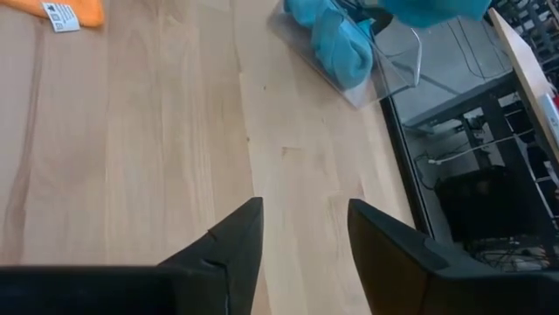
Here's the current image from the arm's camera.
Q1. Ignoring left-right and up-down, how far ahead of the fingers along the gripper's axis is the white label located at (x=63, y=17)?
A1. 17.7 centimetres

Q2. Say the move that gets the fingers lined up with the orange towel located at (x=92, y=17).
A2. left: 18.6 centimetres; up: 8.7 centimetres

Q3. How far do I need to slide sideways to line up with the white label located at (x=63, y=17)?
A3. left: 20.0 centimetres

Q4. How far ahead of the fingertips, along the gripper's axis, is the orange towel located at (x=92, y=17)?
A4. 19.4 centimetres

Q5. How much should the hand move up or down, in its own frame, to line up with the white label located at (x=63, y=17)?
A5. up: 8.4 centimetres

